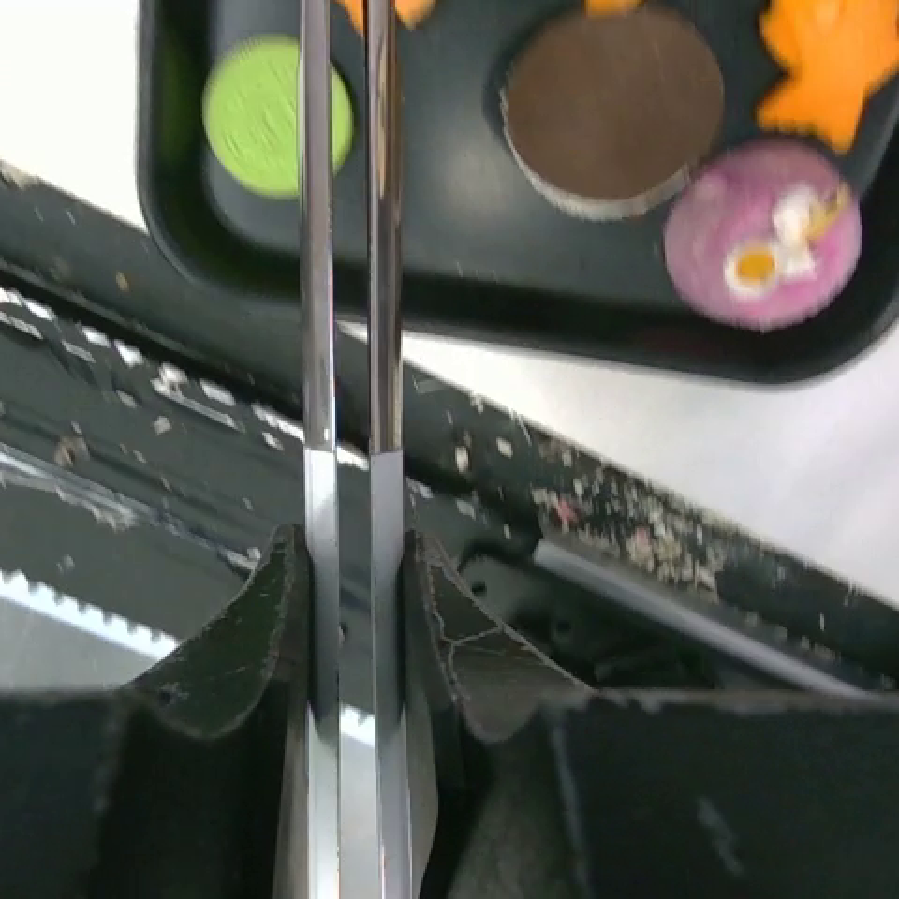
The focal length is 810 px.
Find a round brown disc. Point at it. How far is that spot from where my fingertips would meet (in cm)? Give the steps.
Where the fingertips would meet: at (361, 543), depth: about 15.0 cm
Round brown disc: at (615, 79), depth: about 21.9 cm
Forward = object depth - fingertip depth = 21.9 - 15.0 = 6.9 cm
Right of the fingertips: about 6.8 cm
Down from the fingertips: about -11.8 cm
Straight-line distance = sqrt(forward^2 + right^2 + down^2) = sqrt(6.9^2 + 6.8^2 + (-11.8)^2) = 15.3 cm
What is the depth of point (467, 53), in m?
0.242
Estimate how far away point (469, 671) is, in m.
0.082
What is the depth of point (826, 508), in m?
0.313
